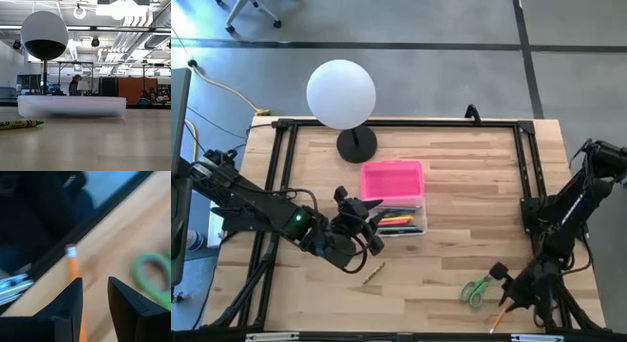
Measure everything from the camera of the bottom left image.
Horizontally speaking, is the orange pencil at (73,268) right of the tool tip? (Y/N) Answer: N
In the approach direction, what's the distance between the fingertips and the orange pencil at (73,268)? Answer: 0.07 m
